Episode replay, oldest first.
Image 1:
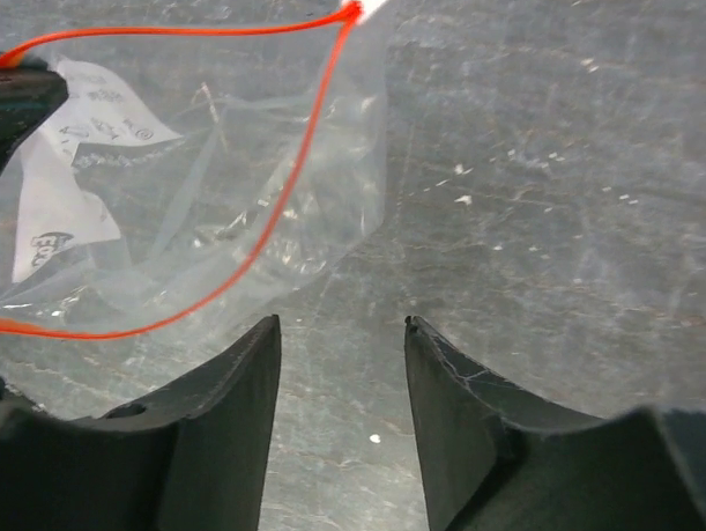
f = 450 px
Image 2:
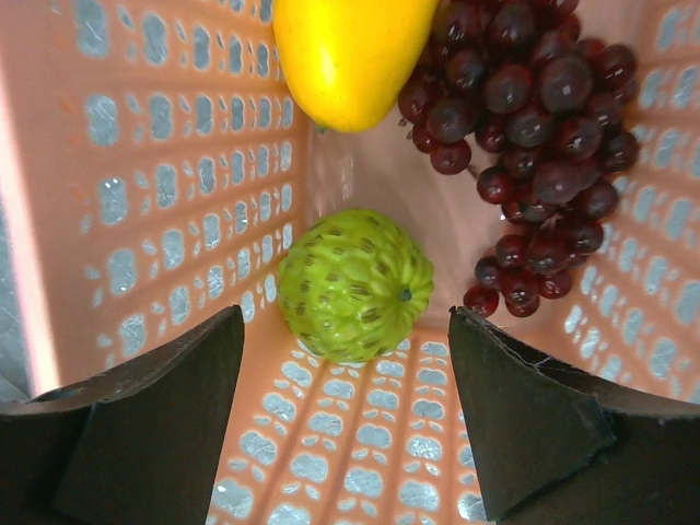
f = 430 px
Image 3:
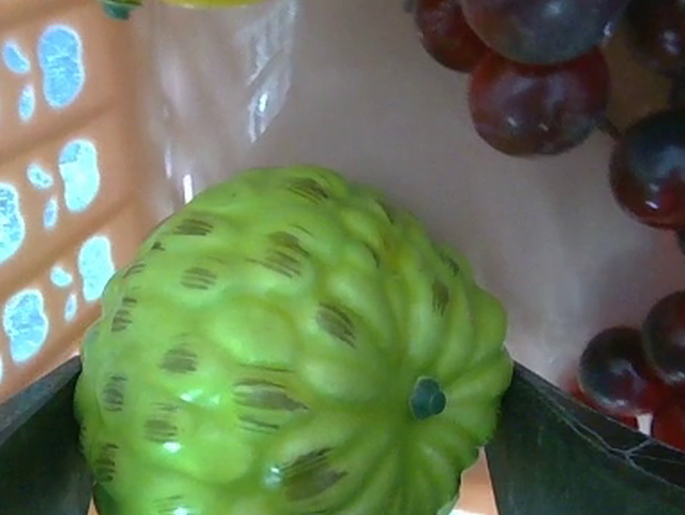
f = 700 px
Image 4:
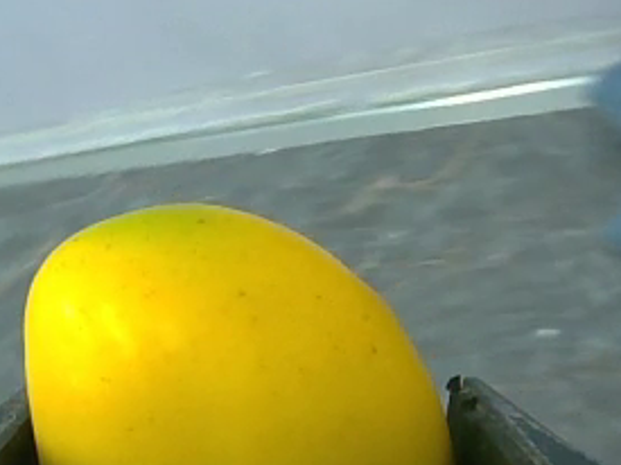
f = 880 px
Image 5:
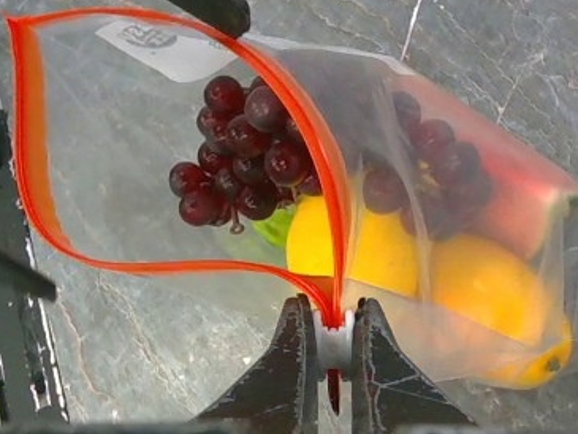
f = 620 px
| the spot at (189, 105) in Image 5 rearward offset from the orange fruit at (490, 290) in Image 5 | 18.9 cm |
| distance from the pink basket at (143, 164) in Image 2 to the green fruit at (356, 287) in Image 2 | 9.6 cm |
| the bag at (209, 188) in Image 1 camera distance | 39.6 cm |
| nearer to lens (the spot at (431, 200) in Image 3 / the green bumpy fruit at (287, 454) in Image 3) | the green bumpy fruit at (287, 454) in Image 3 |
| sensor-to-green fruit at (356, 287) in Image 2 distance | 18.8 cm |
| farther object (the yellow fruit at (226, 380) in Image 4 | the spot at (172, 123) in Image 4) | the spot at (172, 123) in Image 4 |
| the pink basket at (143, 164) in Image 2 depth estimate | 13.0 cm |
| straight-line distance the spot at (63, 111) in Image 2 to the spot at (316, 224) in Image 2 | 12.2 cm |
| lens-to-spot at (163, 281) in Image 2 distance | 14.8 cm |
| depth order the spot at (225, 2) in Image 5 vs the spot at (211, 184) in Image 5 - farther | the spot at (211, 184) in Image 5 |
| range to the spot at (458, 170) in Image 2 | 18.8 cm |
